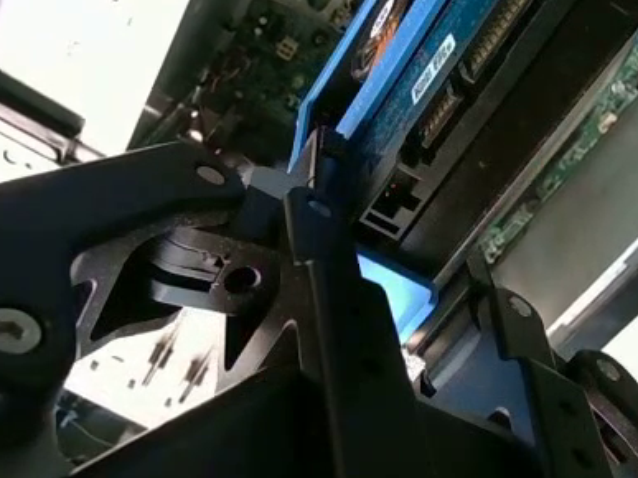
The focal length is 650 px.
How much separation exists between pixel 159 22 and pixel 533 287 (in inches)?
10.92

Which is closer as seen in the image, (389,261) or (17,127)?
(389,261)

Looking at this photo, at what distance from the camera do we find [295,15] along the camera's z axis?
1.368ft

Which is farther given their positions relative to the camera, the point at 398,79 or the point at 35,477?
the point at 398,79

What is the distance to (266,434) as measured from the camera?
75mm

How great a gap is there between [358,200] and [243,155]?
325 mm

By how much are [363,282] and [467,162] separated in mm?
44

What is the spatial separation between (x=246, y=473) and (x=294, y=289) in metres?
0.033

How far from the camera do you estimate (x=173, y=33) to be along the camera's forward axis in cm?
29.4

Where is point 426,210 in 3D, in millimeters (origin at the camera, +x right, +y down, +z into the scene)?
(22, -6, 135)

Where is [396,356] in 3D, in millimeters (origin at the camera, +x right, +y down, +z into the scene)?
(11, 16, 88)

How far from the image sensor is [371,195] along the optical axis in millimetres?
136

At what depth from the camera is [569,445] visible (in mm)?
88

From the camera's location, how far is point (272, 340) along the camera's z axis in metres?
0.098

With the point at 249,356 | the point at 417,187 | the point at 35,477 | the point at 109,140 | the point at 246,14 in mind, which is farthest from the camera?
the point at 246,14

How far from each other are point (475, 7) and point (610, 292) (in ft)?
0.766

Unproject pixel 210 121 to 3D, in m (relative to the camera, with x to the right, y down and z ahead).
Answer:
(-0.074, -0.080, 0.450)

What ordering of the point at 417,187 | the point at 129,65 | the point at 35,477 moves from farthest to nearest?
the point at 129,65 → the point at 417,187 → the point at 35,477

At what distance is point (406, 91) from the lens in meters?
0.138

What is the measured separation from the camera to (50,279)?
77mm

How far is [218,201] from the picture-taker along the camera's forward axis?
106 millimetres

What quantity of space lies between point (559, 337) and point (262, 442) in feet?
0.956

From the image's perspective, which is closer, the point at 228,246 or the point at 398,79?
the point at 228,246
